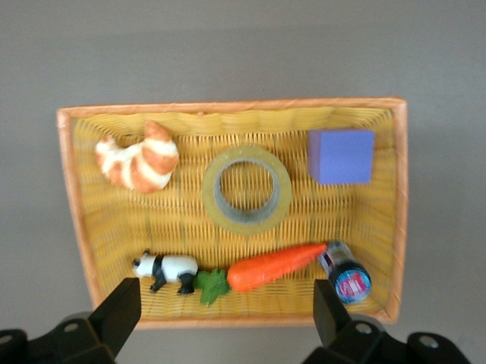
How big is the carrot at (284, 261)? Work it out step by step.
Actual span ≈ 14.1 cm
Edge pixels: (228, 280), (326, 248)
Span in pixels = √((326 − 228)² + (280 − 248)²) = 103 px
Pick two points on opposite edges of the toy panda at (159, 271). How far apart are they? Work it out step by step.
Actual span ≈ 8.9 cm
Edge pixels: (132, 267), (194, 277)
Span in pixels = √((194 − 132)² + (277 − 267)²) = 63 px
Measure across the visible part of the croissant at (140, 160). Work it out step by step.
Actual span ≈ 9.7 cm
Edge pixels: (103, 174), (176, 147)
Span in pixels = √((176 − 103)² + (174 − 147)²) = 78 px
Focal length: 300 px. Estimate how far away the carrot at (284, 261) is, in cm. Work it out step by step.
Distance from the camera = focal length × actual span ÷ span in pixels = 300 × 14.1 ÷ 103 = 41.1 cm
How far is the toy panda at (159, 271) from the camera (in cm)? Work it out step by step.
Distance from the camera = focal length × actual span ÷ span in pixels = 300 × 8.9 ÷ 63 = 42.4 cm
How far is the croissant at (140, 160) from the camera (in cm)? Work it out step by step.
Distance from the camera = focal length × actual span ÷ span in pixels = 300 × 9.7 ÷ 78 = 37.3 cm
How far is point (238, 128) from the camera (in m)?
0.38
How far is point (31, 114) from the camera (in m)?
0.39
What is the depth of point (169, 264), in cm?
40.3
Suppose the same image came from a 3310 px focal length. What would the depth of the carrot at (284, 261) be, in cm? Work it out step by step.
Distance from the camera = focal length × actual span ÷ span in pixels = 3310 × 14.1 ÷ 103 = 453.1 cm
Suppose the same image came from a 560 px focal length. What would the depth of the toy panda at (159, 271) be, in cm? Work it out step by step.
Distance from the camera = focal length × actual span ÷ span in pixels = 560 × 8.9 ÷ 63 = 79.1 cm
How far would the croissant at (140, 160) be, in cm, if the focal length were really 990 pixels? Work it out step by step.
Distance from the camera = focal length × actual span ÷ span in pixels = 990 × 9.7 ÷ 78 = 123.1 cm
